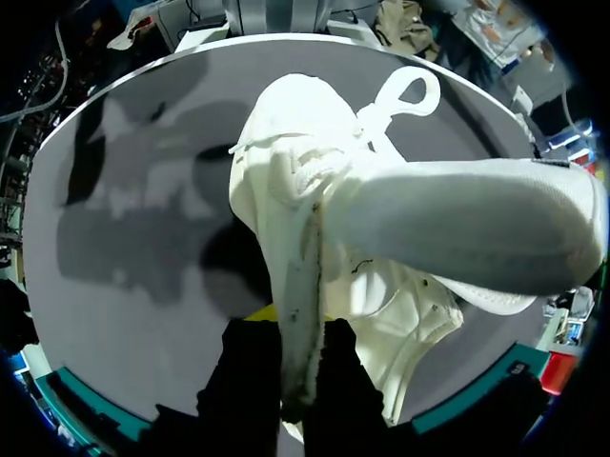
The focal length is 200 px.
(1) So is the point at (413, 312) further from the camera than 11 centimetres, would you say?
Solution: yes
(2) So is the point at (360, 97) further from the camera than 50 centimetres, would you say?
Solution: no
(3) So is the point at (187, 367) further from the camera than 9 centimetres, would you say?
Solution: yes
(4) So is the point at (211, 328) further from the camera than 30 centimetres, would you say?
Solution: no
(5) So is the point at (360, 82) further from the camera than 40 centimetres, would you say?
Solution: no
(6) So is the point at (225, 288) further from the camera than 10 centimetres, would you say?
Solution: yes
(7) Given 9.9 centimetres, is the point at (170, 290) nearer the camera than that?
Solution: no
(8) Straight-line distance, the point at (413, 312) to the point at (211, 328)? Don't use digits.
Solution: twenty-one centimetres
